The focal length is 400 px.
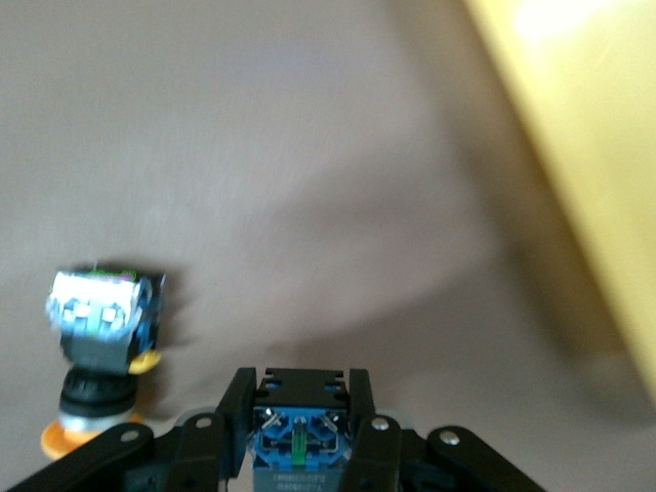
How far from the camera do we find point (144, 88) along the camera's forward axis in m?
0.176

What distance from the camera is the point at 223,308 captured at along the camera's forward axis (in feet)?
0.618

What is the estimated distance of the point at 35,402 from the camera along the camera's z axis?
196 mm

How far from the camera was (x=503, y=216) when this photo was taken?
7.07 inches

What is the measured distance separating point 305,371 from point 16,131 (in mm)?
169

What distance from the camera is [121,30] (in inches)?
6.81

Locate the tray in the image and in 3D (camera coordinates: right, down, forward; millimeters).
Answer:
(584, 133), at (112, -50, 173)

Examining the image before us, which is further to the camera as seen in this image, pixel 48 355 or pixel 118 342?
pixel 48 355

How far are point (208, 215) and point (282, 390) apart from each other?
0.280ft

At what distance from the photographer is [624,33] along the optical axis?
0.168m

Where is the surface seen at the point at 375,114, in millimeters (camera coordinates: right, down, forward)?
(20, -59, 175)

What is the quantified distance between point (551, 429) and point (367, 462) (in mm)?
145

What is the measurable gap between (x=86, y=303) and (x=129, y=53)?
11.0cm

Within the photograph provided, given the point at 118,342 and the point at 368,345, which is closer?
the point at 118,342

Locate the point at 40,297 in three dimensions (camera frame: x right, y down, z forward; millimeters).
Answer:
(-140, 24, 189)

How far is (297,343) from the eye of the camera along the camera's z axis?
0.190 meters

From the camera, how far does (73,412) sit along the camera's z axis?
16.1 centimetres
